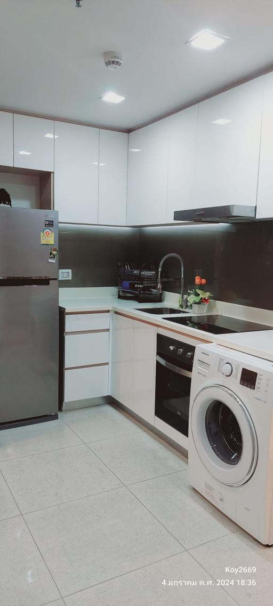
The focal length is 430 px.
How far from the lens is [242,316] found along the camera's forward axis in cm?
300

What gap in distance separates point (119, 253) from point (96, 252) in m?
0.26

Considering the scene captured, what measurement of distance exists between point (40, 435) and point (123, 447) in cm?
63

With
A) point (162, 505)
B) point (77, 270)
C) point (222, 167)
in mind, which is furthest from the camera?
point (77, 270)

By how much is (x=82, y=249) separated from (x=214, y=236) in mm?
1345

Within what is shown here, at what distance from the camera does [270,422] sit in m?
1.81

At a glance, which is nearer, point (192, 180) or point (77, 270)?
point (192, 180)

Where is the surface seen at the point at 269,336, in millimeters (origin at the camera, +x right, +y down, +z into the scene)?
(751, 188, 2422)

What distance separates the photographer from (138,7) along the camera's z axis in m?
1.91

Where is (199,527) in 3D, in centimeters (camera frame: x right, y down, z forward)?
(31, 109, 209)

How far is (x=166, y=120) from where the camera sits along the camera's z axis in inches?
132

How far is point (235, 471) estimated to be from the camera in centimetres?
200

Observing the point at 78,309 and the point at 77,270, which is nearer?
the point at 78,309

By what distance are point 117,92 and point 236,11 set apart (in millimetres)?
1188

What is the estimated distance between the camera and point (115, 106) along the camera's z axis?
10.7ft

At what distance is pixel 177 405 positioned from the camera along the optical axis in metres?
2.76

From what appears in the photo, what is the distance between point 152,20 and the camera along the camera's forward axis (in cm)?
202

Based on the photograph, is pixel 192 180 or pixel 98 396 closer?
pixel 192 180

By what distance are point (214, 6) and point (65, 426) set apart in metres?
2.76

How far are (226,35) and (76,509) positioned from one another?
2.52 meters

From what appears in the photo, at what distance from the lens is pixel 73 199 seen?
369cm

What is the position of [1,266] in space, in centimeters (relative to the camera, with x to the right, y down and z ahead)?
(-94, -26, 300)

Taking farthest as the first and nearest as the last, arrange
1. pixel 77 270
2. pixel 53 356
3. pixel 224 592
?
1. pixel 77 270
2. pixel 53 356
3. pixel 224 592
